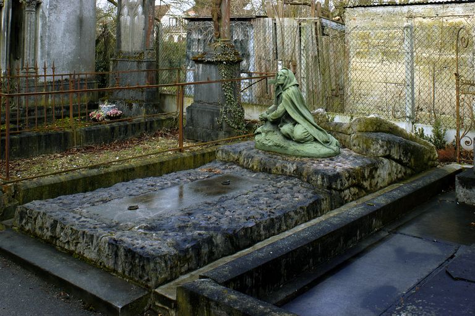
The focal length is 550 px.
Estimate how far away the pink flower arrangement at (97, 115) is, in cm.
1193.8
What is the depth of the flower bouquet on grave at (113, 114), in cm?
1201.6
